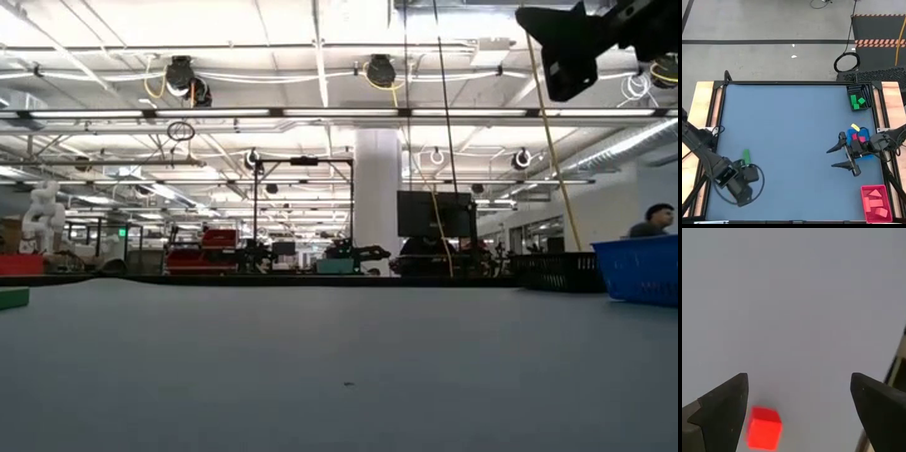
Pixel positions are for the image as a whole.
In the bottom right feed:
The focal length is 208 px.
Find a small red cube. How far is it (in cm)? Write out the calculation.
Pixel: (764, 427)
Edge pixels: (747, 426), (781, 432)
Apparent size = sqrt((781 - 747)**2 + (432 - 426)**2) = 35 px
Real size ~ 3.3 cm
Distance from the camera = focal length * real size / apparent size = 208 * 3.3 / 35 = 19.6 cm
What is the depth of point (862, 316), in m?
0.217
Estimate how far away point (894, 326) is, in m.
0.226
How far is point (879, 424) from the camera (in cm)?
7.9
